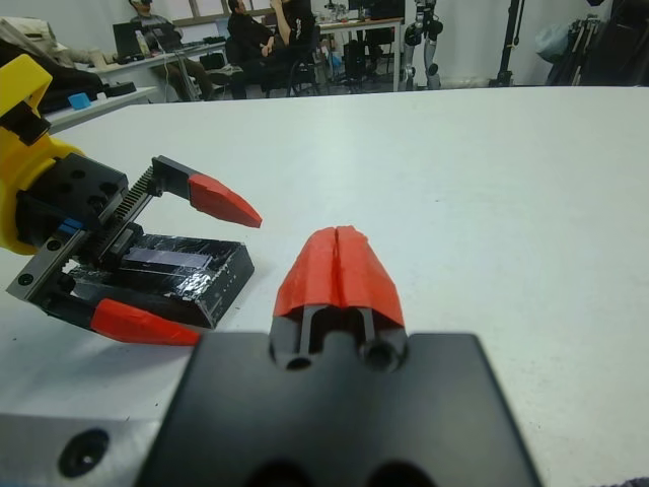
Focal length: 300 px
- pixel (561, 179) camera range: 9.9 in
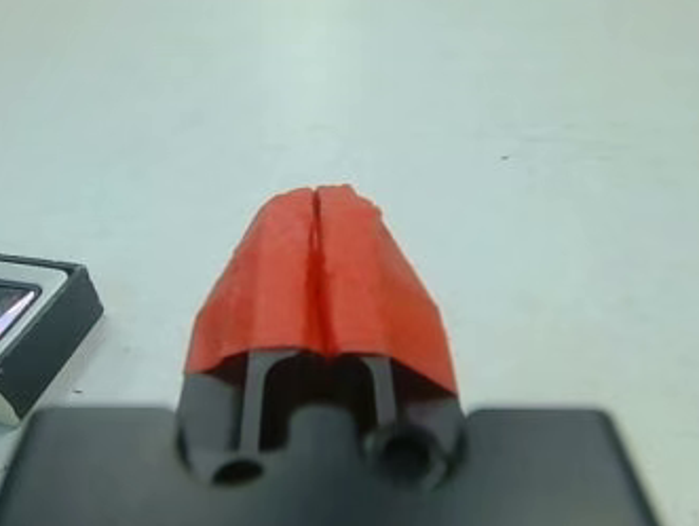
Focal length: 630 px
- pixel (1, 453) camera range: 6.6 in
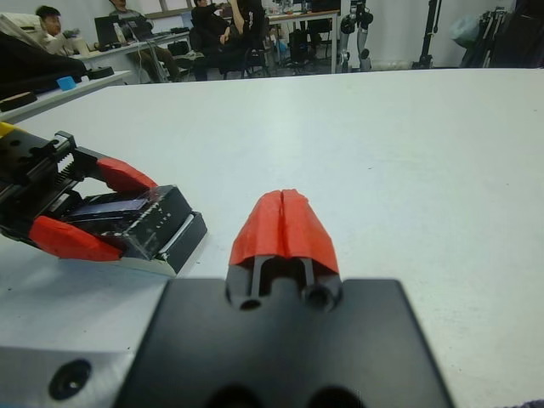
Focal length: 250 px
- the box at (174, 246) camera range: 6.9 in
